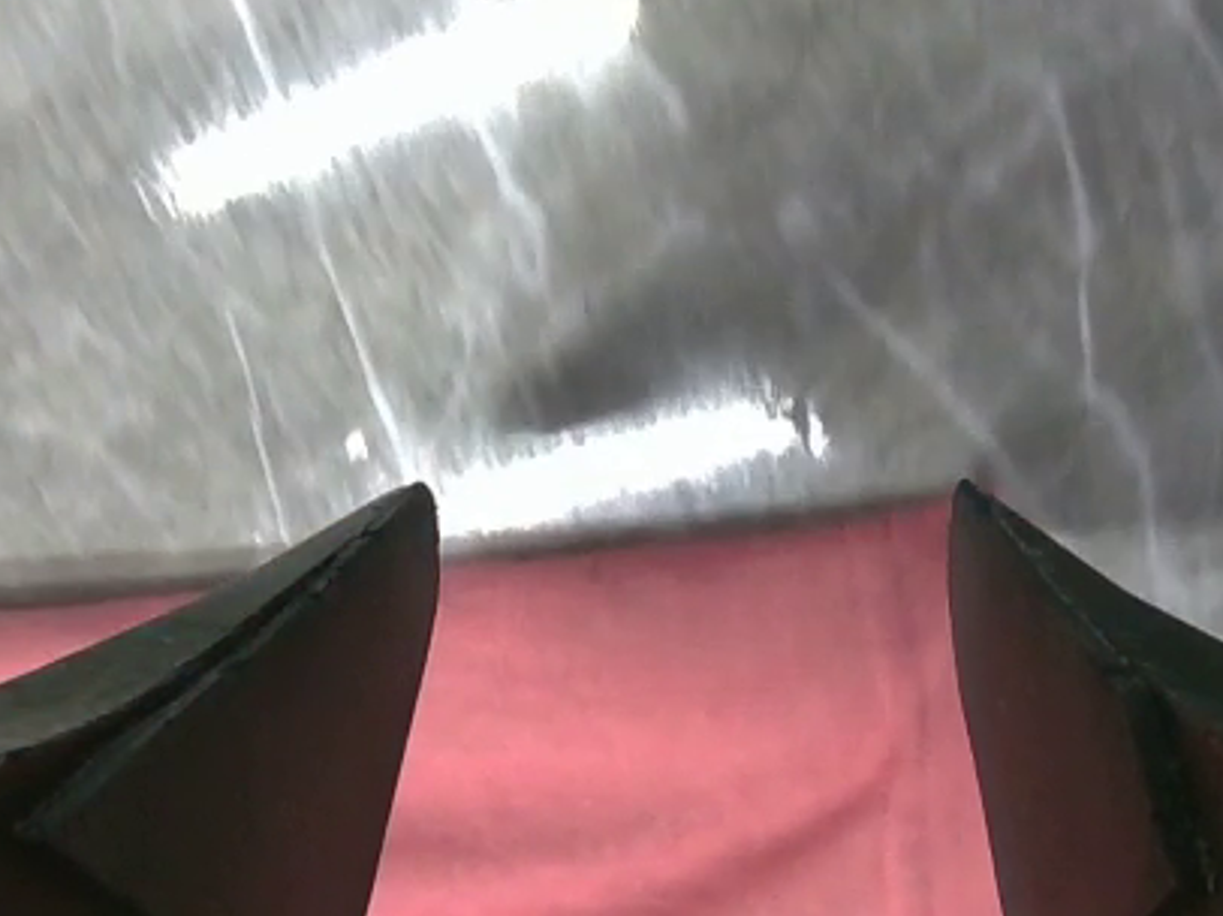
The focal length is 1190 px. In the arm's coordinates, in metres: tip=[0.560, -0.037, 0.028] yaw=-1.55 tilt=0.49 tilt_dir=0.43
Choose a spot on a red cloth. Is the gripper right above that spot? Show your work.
Red cloth: pixel (688, 869)
Going straight down, the gripper lands at: (704, 475)
Offset right in the image ≈ -0.005 m
Offset up in the image ≈ -0.075 m
Image right, in the arm's axes = (cos(yaw), sin(yaw)) = (cos(-1.55), sin(-1.55)) = (0.021, -1.000)
Image up, in the arm's axes = (-sin(yaw), cos(yaw)) = (1.000, 0.021)
Move = offset right · image right + offset up · image up = -0.005 · (0.021, -1.000) + (-0.075) · (1.000, 0.021) = (-0.075, 0.003) m
New position = tip + move = (0.560, -0.037) + (-0.075, 0.003) = (0.485, -0.034) m
Length of the move = √((-0.075)² + 0.003²) = 0.075 m
Lined up (within 0.02 m)? 0.075 ≥ 0.02, so no
